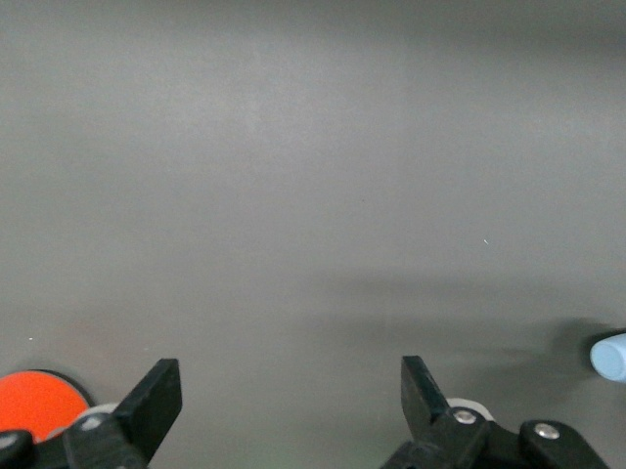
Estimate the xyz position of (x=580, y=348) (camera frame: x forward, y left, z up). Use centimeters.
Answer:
(57.5, -40.5, -16.8)

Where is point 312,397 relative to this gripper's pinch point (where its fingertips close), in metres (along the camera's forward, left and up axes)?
(0.434, -0.005, -0.189)

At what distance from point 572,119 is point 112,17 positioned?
2.139 feet

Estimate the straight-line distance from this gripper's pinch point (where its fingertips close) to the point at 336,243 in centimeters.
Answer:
40.0

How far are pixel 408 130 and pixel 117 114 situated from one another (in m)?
0.414

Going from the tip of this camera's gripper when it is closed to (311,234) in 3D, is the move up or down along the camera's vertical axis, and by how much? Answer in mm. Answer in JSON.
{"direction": "up", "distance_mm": 69}

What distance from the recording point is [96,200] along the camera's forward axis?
558 millimetres

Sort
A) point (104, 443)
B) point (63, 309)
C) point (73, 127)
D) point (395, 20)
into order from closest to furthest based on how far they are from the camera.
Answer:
1. point (104, 443)
2. point (395, 20)
3. point (73, 127)
4. point (63, 309)

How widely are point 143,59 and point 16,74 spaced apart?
0.184 metres

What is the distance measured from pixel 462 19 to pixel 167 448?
0.789 m

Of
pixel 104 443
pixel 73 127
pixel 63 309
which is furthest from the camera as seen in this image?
pixel 63 309

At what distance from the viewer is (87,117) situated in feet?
1.769

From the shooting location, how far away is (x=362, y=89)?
524mm

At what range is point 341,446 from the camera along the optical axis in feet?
2.003

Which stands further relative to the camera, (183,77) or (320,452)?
(320,452)

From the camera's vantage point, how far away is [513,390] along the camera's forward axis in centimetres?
58.8

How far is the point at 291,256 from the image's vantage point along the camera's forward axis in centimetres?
56.3

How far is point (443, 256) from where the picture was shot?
0.558m

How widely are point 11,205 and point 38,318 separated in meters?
0.178

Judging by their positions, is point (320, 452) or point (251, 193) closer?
point (251, 193)

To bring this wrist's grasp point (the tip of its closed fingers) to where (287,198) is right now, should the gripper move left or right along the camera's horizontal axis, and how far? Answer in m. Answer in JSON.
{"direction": "left", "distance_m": 0.032}

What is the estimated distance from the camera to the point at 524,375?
58.4 cm

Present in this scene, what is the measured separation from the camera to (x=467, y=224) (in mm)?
549

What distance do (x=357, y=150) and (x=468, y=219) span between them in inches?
7.42

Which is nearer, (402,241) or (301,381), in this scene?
(402,241)

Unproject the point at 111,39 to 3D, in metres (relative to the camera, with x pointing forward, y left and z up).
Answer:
(0.522, 0.285, 0.277)

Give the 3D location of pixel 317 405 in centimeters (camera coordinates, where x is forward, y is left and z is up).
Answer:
(60.0, -0.2, -26.4)
